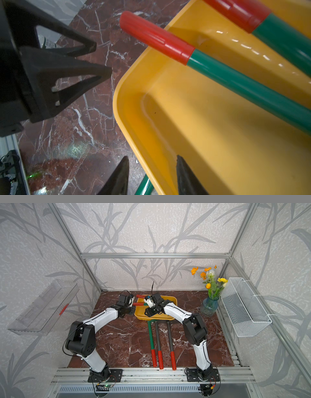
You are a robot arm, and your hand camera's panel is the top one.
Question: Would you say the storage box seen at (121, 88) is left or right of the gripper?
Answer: Left.

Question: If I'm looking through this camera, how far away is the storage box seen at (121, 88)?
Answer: Approx. 175 millimetres.

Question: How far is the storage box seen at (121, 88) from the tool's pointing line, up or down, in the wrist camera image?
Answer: Up 23 millimetres.

